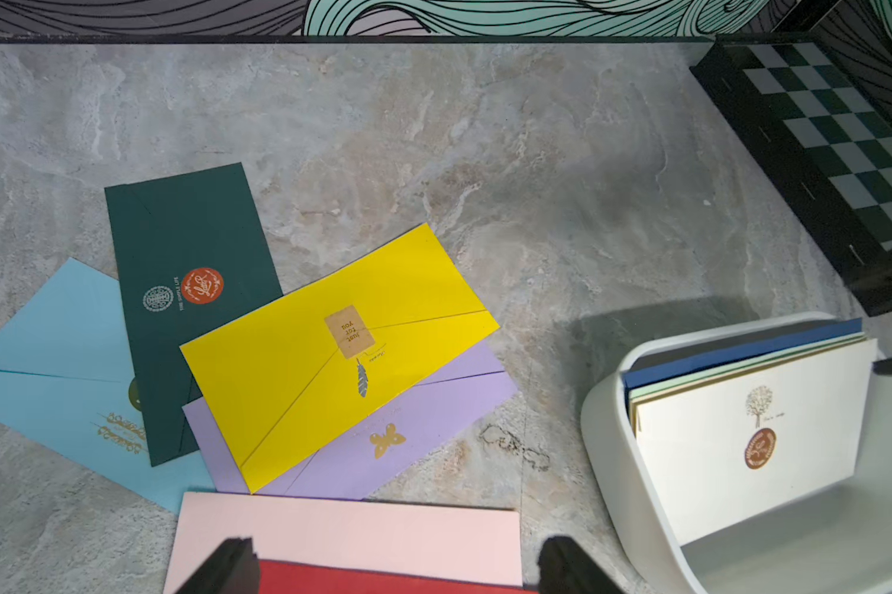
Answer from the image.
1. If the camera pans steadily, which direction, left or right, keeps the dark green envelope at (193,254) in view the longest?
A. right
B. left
B
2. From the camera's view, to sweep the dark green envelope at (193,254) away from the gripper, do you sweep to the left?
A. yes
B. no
A
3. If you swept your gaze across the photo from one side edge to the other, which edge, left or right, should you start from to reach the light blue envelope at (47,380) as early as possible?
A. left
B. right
A
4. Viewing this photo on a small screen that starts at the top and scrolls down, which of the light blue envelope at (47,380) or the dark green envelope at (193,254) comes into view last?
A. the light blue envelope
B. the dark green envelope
A
